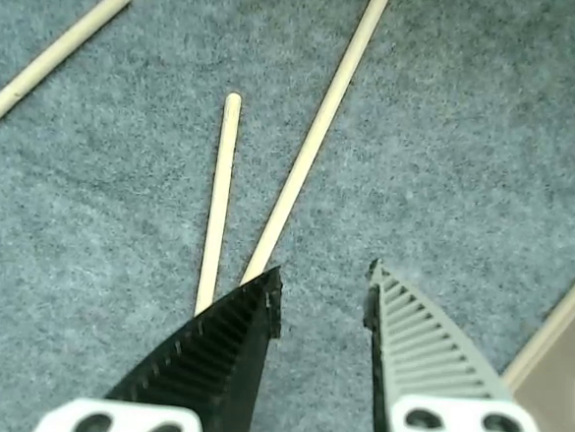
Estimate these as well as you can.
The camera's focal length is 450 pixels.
1. How much further from the camera does the spot at (239, 208) appear to be than the spot at (179, 402)? [centimeters]
7.4 cm
2. Is the spot at (303, 295) in excess of 20 cm from the lens? (Y/N)
N
3. Depth reading at the spot at (111, 158)? [centimeters]
15.4 cm
4. What's the camera depth reading for the spot at (490, 139)? [centimeters]
15.7 cm
5. Let me know the depth of the spot at (136, 0). [centimeters]
15.2 cm
